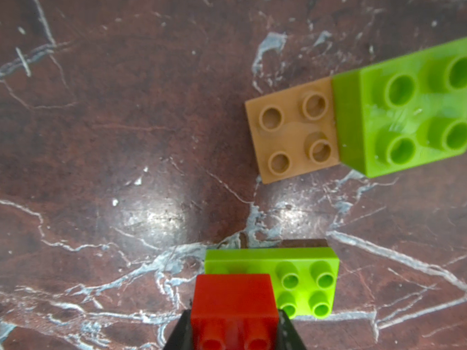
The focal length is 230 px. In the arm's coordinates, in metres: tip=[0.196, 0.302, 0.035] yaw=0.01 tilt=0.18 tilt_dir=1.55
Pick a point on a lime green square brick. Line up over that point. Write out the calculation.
Lime green square brick: at (405, 125)
Where the gripper would land: (233, 320)
Error right in the image ~ 0.052 m
Error up in the image ~ 0.072 m
Image right, in the arm's axes = (cos(yaw), sin(yaw)) = (cos(0.01), sin(0.01)) = (1.000, 0.010)
Image up, in the arm's axes = (-sin(yaw), cos(yaw)) = (-0.010, 1.000)
Move = error right * image right + error up * image up = 0.052 * (1.000, 0.010) + 0.072 * (-0.010, 1.000) = (0.051, 0.073) m
Goal = tip + move = (0.196, 0.302) + (0.051, 0.073) = (0.247, 0.375) m
Length of the move = sqrt(0.051**2 + 0.073**2) = 0.089 m
Lined up before the move (within 0.02 m)? 0.089 >= 0.02, so no
